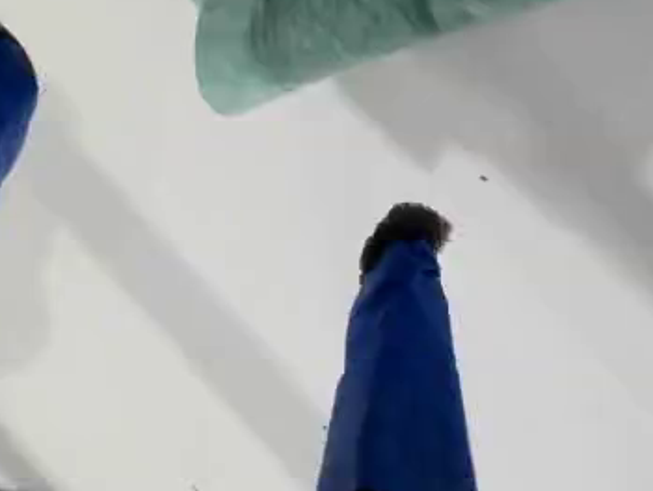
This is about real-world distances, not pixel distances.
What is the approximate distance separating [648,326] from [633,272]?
14 mm

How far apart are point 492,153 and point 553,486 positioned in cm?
9.5

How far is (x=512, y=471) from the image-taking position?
0.240 meters

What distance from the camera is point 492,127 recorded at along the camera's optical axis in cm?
19.4

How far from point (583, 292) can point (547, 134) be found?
3.8cm

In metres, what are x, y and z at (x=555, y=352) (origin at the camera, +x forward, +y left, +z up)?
(0.214, -0.054, -0.025)

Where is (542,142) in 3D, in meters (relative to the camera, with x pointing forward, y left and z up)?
(0.189, -0.045, 0.021)

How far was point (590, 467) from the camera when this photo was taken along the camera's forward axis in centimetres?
22.6

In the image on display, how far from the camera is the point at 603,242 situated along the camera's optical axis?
19.4 centimetres

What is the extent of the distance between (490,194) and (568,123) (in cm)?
2.5

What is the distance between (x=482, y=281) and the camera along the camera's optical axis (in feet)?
0.705

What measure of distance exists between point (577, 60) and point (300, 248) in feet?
0.297

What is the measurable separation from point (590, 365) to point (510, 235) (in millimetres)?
37

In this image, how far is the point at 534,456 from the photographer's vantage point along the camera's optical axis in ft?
0.766

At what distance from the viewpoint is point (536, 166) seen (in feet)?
0.633

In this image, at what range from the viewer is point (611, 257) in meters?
0.195

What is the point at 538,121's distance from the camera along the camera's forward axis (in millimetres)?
188

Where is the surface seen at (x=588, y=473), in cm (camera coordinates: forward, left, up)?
(22.7, -6.7, -5.8)
